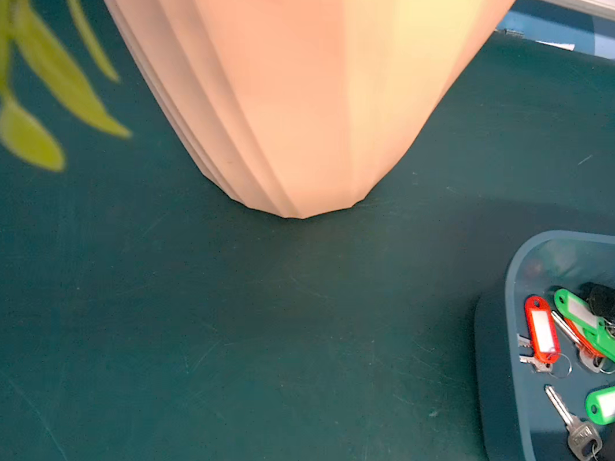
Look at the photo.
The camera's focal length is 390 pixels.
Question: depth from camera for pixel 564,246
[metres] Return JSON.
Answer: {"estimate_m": 0.226}

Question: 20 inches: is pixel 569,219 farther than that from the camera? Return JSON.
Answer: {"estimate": false}

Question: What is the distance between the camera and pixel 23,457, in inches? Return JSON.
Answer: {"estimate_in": 8.6}

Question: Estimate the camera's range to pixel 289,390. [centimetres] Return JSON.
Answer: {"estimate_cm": 23.5}

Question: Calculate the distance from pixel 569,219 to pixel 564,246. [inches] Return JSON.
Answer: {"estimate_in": 3.3}

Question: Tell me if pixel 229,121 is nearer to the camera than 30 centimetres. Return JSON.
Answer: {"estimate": true}

